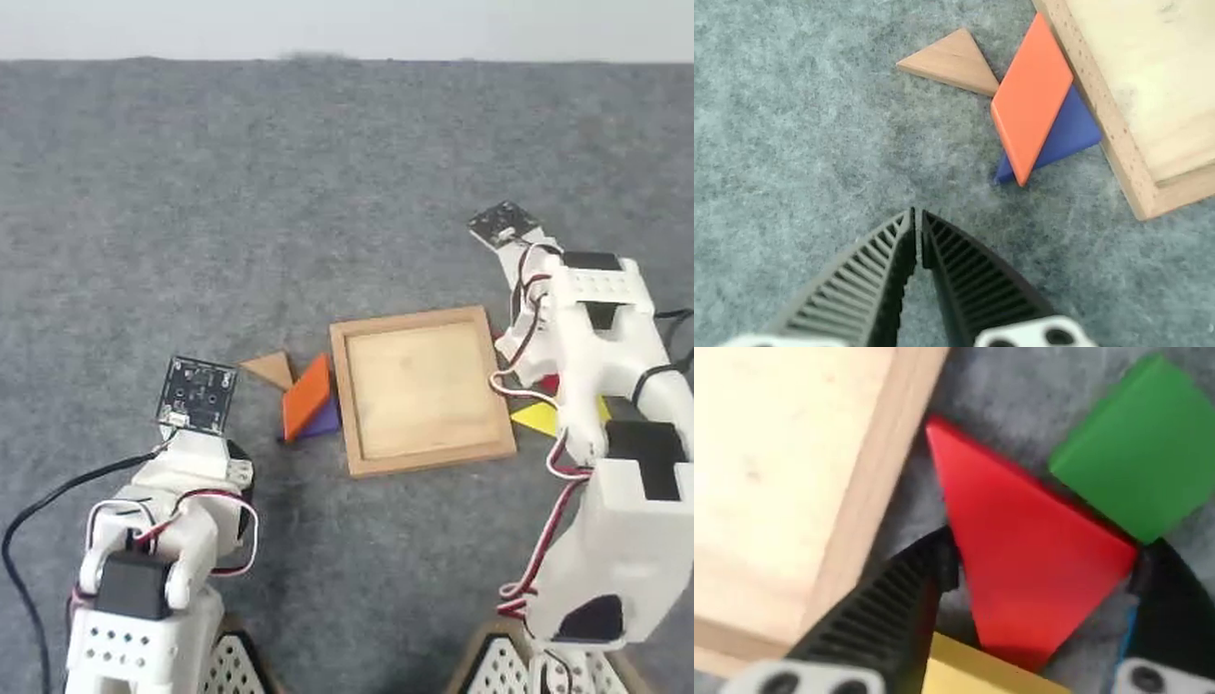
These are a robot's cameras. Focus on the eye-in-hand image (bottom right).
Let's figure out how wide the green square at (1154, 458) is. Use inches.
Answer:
~1.4 inches
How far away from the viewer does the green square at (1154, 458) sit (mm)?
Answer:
~98 millimetres
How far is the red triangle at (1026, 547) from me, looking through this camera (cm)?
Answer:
~11.0 centimetres
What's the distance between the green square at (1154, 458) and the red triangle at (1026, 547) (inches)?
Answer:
~1.5 inches
